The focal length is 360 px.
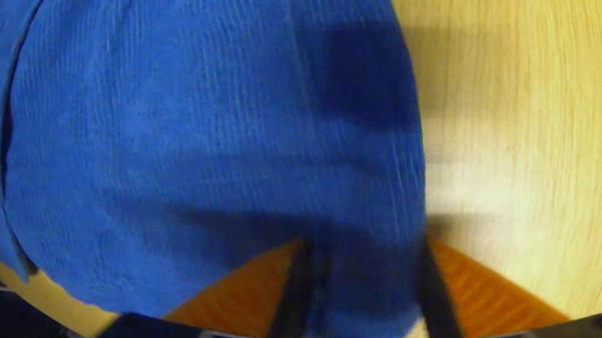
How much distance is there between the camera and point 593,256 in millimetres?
115

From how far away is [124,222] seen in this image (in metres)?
0.162

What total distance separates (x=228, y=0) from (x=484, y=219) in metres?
0.153

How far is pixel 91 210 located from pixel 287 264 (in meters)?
0.120

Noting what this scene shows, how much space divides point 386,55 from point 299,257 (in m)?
0.096

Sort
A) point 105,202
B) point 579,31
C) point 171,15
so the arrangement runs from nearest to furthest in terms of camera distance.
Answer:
point 579,31 < point 171,15 < point 105,202

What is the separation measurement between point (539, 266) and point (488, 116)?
8.0 cm

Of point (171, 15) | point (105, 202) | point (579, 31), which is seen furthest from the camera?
point (105, 202)

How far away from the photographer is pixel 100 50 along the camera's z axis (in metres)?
0.157

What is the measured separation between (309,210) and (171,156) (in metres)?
0.067

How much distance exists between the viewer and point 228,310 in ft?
0.332

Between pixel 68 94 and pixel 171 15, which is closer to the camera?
pixel 171 15

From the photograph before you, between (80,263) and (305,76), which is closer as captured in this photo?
(305,76)

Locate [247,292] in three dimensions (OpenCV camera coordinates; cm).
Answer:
(-1.9, 4.8, 11.1)

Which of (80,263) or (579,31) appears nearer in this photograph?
(579,31)

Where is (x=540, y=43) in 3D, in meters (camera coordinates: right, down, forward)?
(0.101, -0.058, 0.113)

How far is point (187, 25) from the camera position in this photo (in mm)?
141

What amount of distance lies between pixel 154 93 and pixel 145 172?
4.2cm

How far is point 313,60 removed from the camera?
0.132 meters

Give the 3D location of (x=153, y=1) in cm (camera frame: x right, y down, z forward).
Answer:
(-8.0, -9.1, 14.8)

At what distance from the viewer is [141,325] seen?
8.4 centimetres

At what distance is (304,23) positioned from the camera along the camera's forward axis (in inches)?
5.15

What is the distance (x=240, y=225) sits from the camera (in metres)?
0.146
